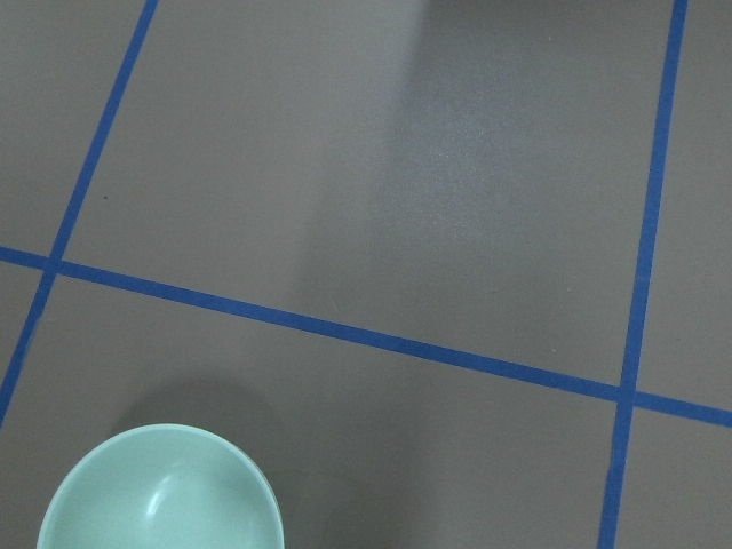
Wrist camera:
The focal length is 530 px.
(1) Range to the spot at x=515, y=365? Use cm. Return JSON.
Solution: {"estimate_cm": 34.7}
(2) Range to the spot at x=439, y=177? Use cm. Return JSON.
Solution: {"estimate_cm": 37.6}
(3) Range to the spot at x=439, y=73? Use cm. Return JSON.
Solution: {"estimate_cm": 39.2}
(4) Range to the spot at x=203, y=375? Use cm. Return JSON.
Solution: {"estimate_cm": 35.5}
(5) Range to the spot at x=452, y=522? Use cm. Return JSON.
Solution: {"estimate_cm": 33.0}
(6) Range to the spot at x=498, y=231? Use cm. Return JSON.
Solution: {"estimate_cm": 36.6}
